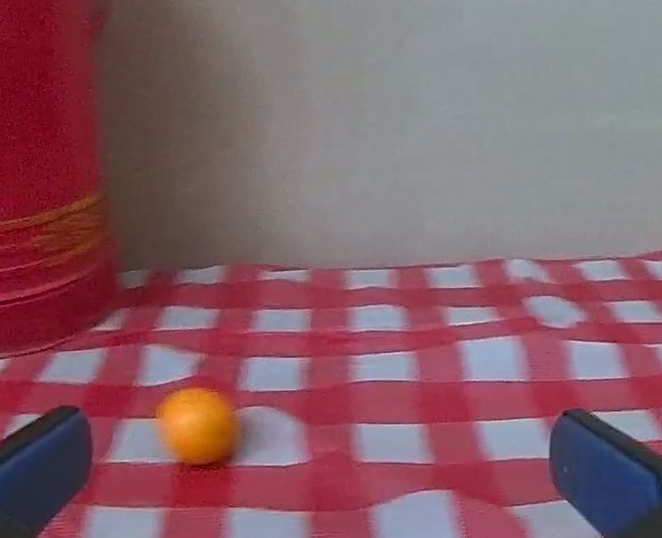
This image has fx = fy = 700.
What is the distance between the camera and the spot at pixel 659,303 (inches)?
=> Close to 16.5 inches.
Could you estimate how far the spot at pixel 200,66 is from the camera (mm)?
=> It's 459 millimetres away.
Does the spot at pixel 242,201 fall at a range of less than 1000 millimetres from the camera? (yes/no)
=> Yes.
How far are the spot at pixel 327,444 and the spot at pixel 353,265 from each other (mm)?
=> Straight line: 224 millimetres.
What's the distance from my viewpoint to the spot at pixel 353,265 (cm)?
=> Maybe 50.7 centimetres.
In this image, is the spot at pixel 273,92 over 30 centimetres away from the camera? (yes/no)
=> Yes.
